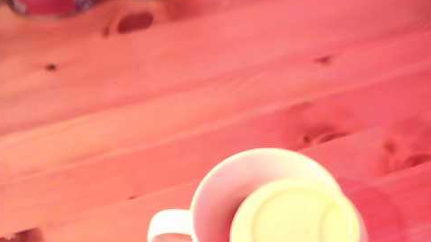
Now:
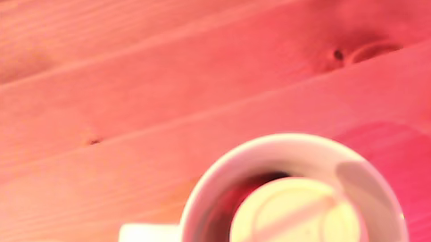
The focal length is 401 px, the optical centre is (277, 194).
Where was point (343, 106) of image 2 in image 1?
hidden
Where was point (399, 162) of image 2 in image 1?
[356, 204]
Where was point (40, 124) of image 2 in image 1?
[94, 188]
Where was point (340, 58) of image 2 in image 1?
[308, 141]
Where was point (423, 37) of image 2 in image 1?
[365, 127]
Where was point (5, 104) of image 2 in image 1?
[72, 175]
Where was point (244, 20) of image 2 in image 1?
[240, 121]
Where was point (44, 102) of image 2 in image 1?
[99, 174]
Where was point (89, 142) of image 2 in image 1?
[128, 198]
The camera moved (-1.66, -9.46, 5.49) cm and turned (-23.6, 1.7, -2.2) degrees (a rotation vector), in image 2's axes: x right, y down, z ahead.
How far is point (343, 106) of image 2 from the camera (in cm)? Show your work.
In image 1: hidden, so can't triangulate
Depth by eye ≈ 23.3 cm
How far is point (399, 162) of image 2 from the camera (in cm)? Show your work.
In image 1: (356, 204)
Lens distortion: small
Without the rotation = (356, 204) rotated by (23.6, -1.7, 2.2) degrees = (352, 34)
Disparity in y = 34 − 162 = -128 px
Pixels from centre = 34 − 194 = -160 px
Depth = (focal length × move down − pixels from centre × move ahead) / disparity = (401 × (-9.46) − (-160) × 5.49) / (-128) = (-3793.46 − (-878.4)) / (-128) = -2915.06 / (-128) = 22.8 cm
